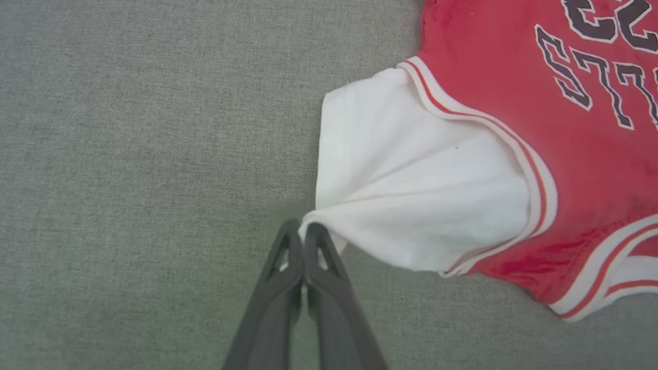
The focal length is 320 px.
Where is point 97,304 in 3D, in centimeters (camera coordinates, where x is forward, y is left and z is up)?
(14.2, 11.2, -5.8)

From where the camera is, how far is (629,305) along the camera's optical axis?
182mm

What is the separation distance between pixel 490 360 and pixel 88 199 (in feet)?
0.738

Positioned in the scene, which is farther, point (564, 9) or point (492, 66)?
point (564, 9)

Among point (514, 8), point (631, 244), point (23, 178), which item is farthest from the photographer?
point (514, 8)

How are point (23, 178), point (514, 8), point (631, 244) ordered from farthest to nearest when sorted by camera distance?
point (514, 8) → point (631, 244) → point (23, 178)

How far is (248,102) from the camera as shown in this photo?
0.587 ft

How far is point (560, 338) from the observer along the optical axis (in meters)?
0.172

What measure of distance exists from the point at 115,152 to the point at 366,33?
0.164 metres

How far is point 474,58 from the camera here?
0.657 ft

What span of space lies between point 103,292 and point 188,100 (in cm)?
10.9

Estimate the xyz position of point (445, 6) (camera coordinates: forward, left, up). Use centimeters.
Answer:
(20.6, -7.3, 11.2)

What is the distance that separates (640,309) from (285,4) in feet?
0.926

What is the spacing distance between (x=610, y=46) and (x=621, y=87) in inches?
1.41

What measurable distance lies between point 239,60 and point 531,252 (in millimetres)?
196

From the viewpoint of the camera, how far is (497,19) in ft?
0.706

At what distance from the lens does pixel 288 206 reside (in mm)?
166

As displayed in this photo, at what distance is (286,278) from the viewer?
0.076 m

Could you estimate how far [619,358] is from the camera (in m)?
0.174

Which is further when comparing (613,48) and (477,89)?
(613,48)

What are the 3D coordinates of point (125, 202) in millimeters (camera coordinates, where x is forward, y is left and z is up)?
(155, 104, -9)

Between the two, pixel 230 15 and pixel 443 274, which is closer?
pixel 443 274

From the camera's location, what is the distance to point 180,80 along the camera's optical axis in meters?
0.178
